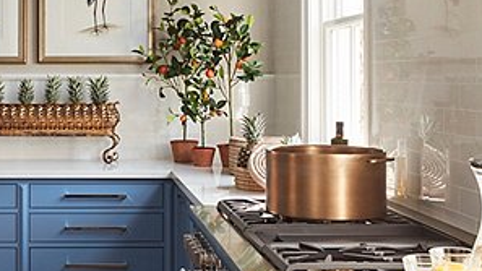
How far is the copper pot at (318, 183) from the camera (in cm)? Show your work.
Edges: (265, 182), (387, 185)
Physical size ≈ 35.5 cm
Size in pixels = √((387 − 265)² + (185 − 182)²) = 122 px
Focal length ≈ 960 px
Depth = focal length × physical size ÷ size in pixels = 960 × 35.5 ÷ 122 = 279.3 cm
